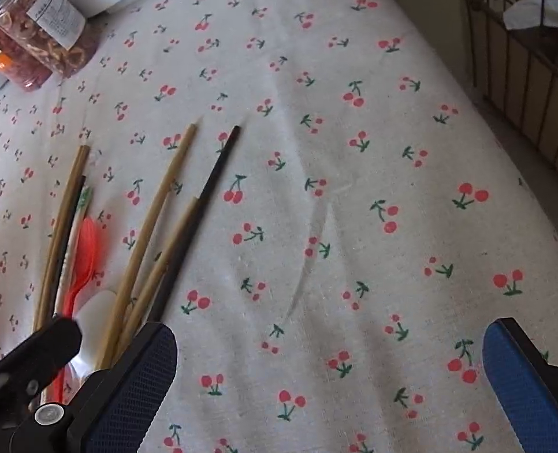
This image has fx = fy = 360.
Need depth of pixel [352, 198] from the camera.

21.4 centimeters

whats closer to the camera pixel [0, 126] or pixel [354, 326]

pixel [354, 326]

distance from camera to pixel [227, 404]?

20.2 centimeters

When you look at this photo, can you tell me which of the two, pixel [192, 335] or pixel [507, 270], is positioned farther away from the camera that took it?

pixel [192, 335]

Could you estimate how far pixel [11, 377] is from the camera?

11.9 centimeters

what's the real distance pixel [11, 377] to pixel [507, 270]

20.3 centimeters

